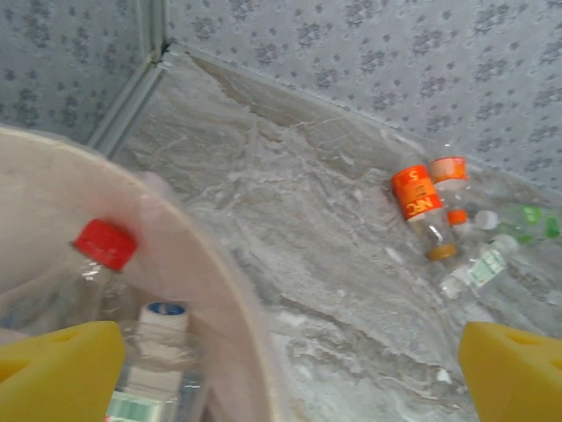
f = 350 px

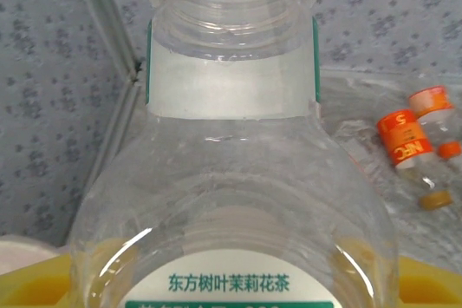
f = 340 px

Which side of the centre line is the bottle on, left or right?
right
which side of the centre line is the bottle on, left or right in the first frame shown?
right
